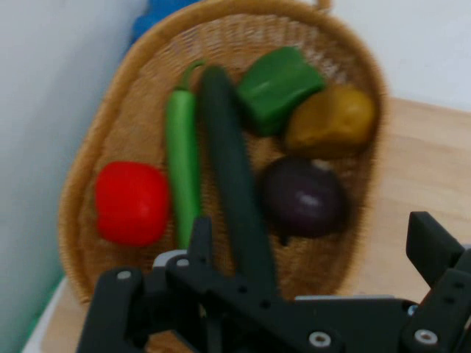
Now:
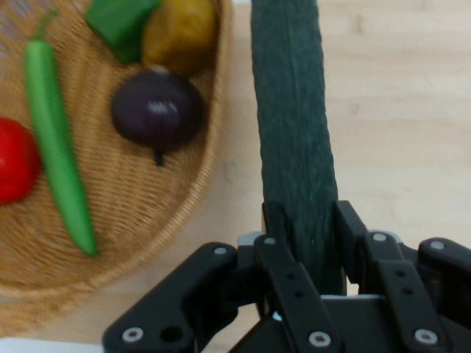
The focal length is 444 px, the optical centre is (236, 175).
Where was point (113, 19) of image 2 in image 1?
[272, 97]
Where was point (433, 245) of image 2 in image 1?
out of view
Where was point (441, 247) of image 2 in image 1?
out of view
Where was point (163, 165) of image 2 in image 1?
[286, 244]
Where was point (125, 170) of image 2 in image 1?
hidden
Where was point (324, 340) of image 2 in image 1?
on the gripper
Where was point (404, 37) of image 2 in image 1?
out of view
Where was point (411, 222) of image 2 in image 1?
out of view
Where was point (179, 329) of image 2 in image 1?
on the gripper
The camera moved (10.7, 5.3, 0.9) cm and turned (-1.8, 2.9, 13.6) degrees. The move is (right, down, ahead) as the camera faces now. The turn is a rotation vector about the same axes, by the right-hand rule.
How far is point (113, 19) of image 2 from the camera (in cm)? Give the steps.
Same point in image 1: (272, 97)
Lens distortion: small
Without the rotation = (272, 97) rotated by (1.8, -2.9, -13.6) degrees = (229, 79)
Parallax in x = 229 - 113 = 116 px
Pixels from centre = 229 - 236 = -7 px
Depth = (focal length * move right - pixels from centre * move ahead) / parallax = (444 * 10.7 - (-7) * 0.9) / 116 = (4750.8 - (-6.3)) / 116 = 4757.1 / 116 = 41.0 cm
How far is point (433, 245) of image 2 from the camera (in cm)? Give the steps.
Same point in image 1: out of view, so can't triangulate
Depth by eye: about 14.9 cm
